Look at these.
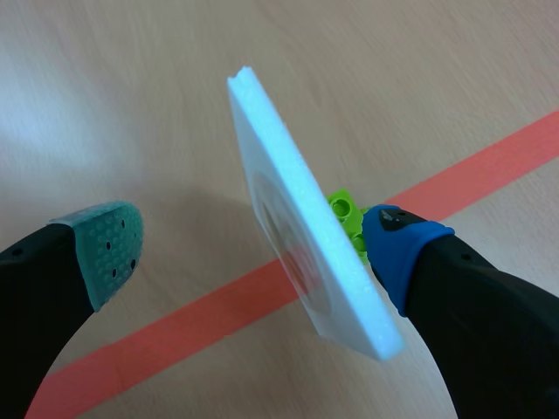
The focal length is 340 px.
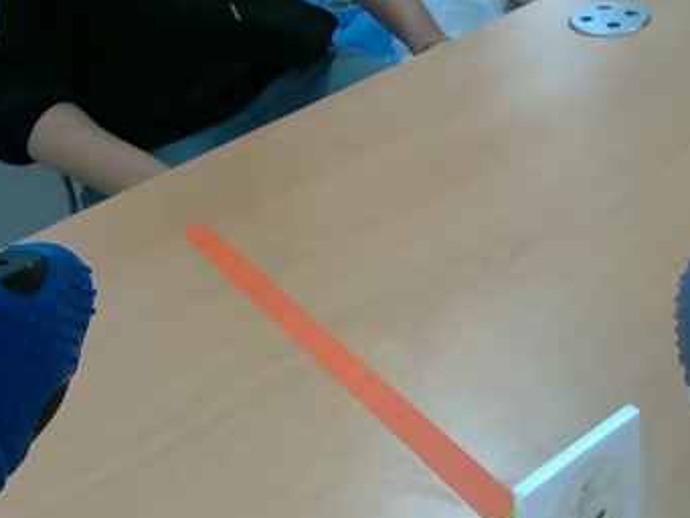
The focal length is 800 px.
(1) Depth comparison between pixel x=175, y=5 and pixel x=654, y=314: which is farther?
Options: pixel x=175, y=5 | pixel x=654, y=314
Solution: pixel x=175, y=5
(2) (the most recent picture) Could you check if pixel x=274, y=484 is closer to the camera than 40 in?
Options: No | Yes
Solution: Yes
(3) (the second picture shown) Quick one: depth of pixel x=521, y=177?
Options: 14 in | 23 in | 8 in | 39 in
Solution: 23 in
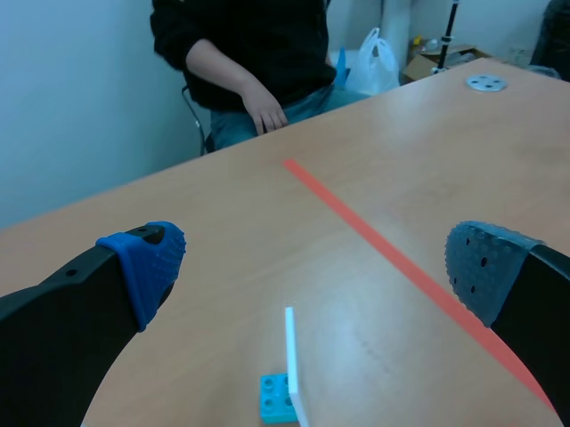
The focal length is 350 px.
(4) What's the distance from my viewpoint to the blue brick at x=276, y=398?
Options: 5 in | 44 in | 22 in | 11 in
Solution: 11 in
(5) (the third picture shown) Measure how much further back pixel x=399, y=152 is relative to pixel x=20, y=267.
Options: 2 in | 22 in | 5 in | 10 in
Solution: 5 in
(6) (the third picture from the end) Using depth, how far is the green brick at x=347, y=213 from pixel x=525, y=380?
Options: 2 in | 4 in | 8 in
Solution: 4 in
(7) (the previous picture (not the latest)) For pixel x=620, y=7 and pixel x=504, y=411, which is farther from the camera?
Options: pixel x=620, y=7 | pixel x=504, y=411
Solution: pixel x=620, y=7
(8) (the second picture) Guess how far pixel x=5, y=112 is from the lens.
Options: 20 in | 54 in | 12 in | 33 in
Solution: 33 in
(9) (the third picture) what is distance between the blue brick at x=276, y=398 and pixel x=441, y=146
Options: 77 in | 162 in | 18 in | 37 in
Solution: 18 in
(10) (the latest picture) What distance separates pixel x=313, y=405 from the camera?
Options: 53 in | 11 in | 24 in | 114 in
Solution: 11 in
